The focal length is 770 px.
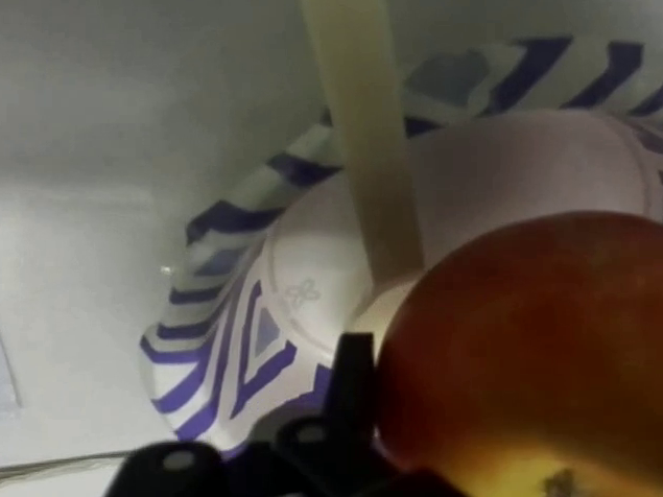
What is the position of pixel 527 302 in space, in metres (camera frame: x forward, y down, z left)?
(0.129, 0.009, -0.034)

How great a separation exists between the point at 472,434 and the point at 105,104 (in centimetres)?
9.4

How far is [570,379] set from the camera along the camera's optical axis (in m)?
0.122

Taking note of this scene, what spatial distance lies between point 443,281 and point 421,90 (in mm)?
37

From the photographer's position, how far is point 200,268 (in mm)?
140

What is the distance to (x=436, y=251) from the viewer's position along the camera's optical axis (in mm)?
193

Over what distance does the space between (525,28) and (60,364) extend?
0.469 ft

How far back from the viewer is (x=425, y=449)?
0.436ft

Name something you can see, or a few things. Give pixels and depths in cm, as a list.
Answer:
- pale flat stick (357,76): 10.7 cm
- orange-red apple (575,306): 12.6 cm

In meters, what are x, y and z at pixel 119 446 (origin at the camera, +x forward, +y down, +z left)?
(0.237, 0.059, 0.063)

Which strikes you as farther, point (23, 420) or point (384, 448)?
point (23, 420)

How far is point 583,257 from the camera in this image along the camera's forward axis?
0.132 m

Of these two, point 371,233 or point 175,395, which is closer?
point 371,233

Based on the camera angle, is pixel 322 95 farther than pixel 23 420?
No

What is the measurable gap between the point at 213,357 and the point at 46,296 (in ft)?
0.158

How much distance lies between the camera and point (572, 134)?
17.2cm

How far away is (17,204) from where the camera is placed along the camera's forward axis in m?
0.170

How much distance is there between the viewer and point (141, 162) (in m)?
0.166
